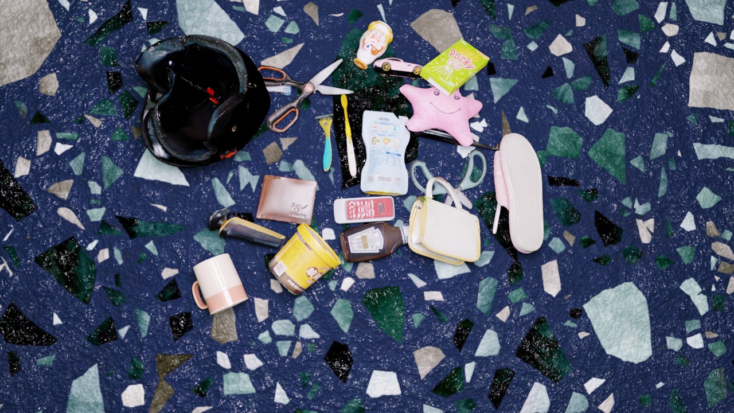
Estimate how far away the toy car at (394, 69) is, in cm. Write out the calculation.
Edge pixels: (372, 65), (421, 69)
Real size parallel to the image plane ≈ 11.2 cm
Apparent size = √((421 - 372)² + (69 - 65)²) = 49 px
Focal length ≈ 530 px
Depth = focal length × real size / apparent size = 530 × 11.2 / 49 = 121.1 cm
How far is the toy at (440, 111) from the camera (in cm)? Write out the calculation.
Edge pixels: (400, 88), (480, 110)
Real size parallel to the image plane ≈ 18.9 cm
Apparent size = √((480 - 400)² + (110 - 88)²) = 83 px
Depth = focal length × real size / apparent size = 530 × 18.9 / 83 = 120.7 cm
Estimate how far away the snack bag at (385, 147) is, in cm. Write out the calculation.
Edge pixels: (386, 112), (384, 195)
Real size parallel to the image plane ≈ 18.8 cm
Apparent size = √((386 - 384)² + (195 - 112)²) = 83 px
Depth = focal length × real size / apparent size = 530 × 18.8 / 83 = 120.0 cm
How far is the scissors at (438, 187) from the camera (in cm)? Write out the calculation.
Edge pixels: (408, 171), (486, 171)
Real size parallel to the image plane ≈ 17.8 cm
Apparent size = 486 - 408 = 78 px
Depth = focal length × real size / apparent size = 530 × 17.8 / 78 = 120.9 cm
